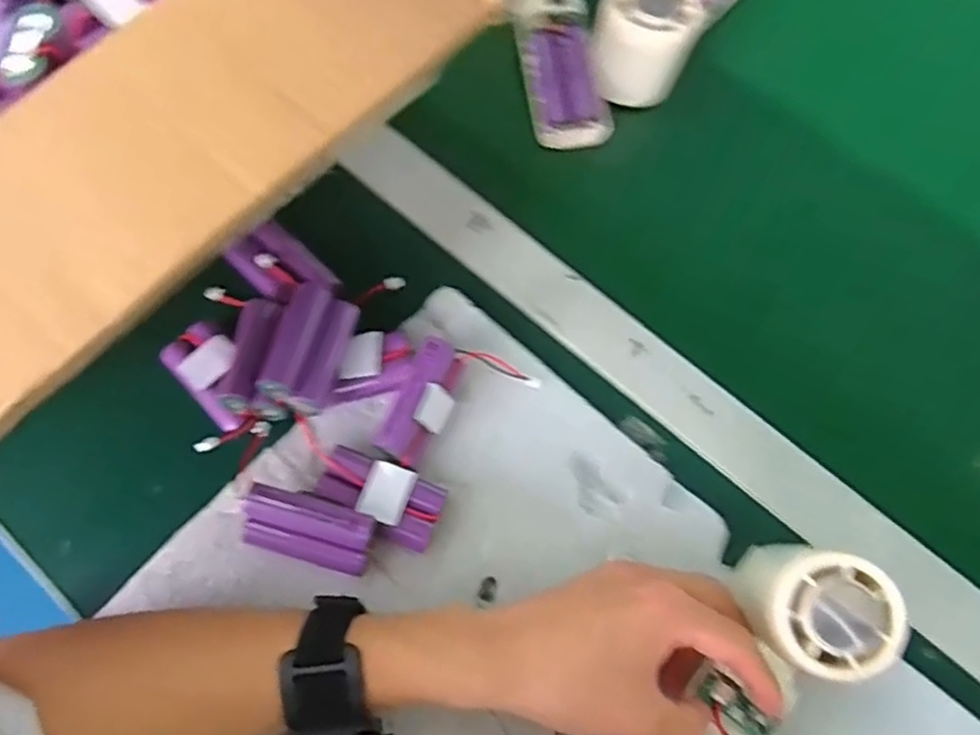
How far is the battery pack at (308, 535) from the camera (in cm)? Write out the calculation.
Edge pixels: (242, 507), (370, 547)
True span ≈ 6.9 cm
Apparent span = √((370 − 242)² + (547 − 507)²) = 134 px
Focal length ≈ 700 px
Depth = focal length × true span ÷ apparent span = 700 × 6.9 ÷ 134 = 36.0 cm
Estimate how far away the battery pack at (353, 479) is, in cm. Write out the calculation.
Edge pixels: (323, 473), (438, 524)
True span ≈ 6.6 cm
Apparent span = √((438 − 323)² + (524 − 473)²) = 126 px
Depth = focal length × true span ÷ apparent span = 700 × 6.6 ÷ 126 = 36.7 cm
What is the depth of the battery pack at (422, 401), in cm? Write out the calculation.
Edge pixels: (445, 341), (398, 462)
True span ≈ 6.9 cm
Apparent span = √((445 − 398)² + (462 − 341)²) = 130 px
Depth = focal length × true span ÷ apparent span = 700 × 6.9 ÷ 130 = 37.2 cm
